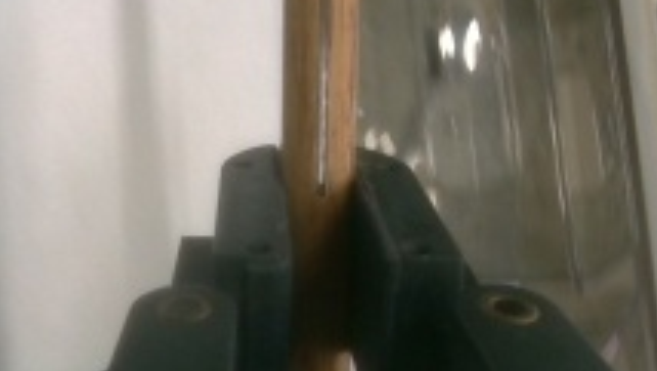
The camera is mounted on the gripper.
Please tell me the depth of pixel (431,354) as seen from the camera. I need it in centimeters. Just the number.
7.4
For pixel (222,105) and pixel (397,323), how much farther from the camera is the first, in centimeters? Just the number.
11.7
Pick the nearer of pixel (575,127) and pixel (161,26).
pixel (161,26)
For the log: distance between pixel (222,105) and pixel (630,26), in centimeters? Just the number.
150.1
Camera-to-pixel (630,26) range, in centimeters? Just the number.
149.3
